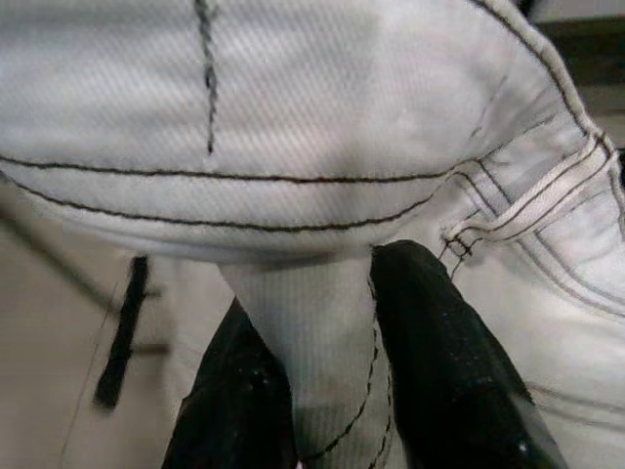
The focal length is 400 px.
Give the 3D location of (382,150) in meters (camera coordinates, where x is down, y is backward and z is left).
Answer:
(-0.011, -0.058, -0.010)

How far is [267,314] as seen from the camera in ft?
0.188

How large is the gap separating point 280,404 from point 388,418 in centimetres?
1.8

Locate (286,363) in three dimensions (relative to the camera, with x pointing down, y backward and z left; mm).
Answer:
(20, -58, 4)

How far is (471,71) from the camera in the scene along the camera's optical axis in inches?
2.50

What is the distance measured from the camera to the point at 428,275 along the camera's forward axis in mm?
72

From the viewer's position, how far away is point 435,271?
0.074m

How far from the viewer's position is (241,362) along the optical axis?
59 millimetres

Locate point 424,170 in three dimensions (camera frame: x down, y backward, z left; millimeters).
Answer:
(-9, -63, -18)

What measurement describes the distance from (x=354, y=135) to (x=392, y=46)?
0.044 feet

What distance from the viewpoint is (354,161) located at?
0.184 feet

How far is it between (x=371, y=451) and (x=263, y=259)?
35 mm

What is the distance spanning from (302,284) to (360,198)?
0.015m

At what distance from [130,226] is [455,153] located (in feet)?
0.177

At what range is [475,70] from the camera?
0.064 m

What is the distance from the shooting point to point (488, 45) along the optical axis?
0.065m

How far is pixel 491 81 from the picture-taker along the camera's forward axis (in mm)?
69
